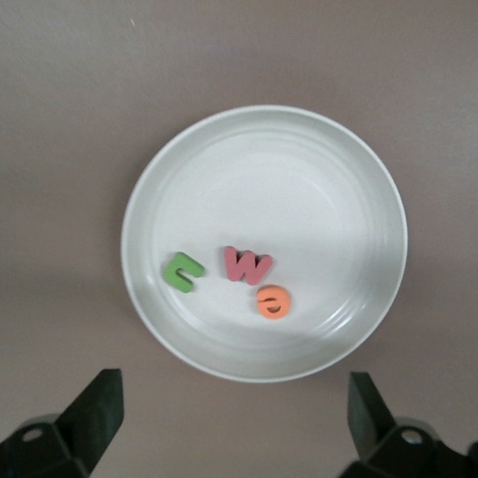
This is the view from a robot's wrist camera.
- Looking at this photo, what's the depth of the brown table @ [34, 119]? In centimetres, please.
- 25.8 centimetres
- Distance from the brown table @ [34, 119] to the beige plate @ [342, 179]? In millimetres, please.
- 214 millimetres
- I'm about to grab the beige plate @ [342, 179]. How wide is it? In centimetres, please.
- 19.8 centimetres
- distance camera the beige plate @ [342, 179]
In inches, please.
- 10.7 inches
